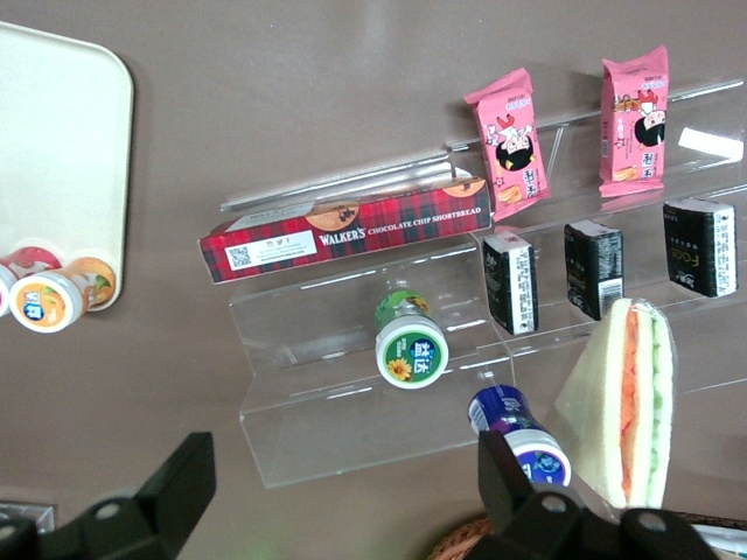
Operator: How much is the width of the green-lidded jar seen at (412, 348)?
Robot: approximately 5.2 cm
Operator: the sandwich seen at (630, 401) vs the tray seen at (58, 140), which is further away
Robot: the tray
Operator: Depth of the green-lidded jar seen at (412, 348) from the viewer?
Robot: approximately 33.6 cm
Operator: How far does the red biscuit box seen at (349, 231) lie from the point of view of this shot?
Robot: approximately 36.8 cm
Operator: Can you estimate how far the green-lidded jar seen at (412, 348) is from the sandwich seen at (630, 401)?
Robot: approximately 15.7 cm
